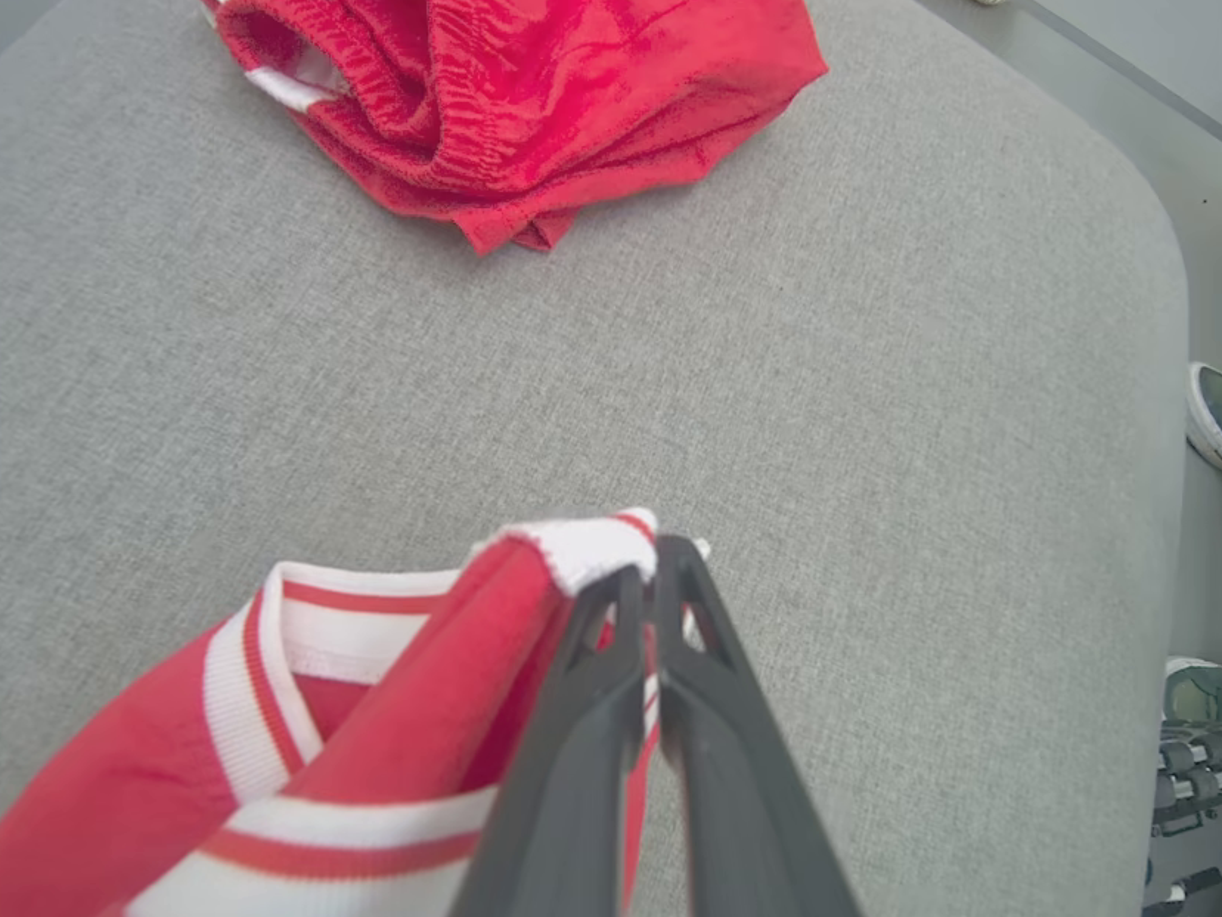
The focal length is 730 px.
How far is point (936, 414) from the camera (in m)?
0.275
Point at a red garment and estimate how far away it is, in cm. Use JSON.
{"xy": [527, 77], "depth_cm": 21.7}
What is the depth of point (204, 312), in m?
0.210
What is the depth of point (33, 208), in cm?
21.1
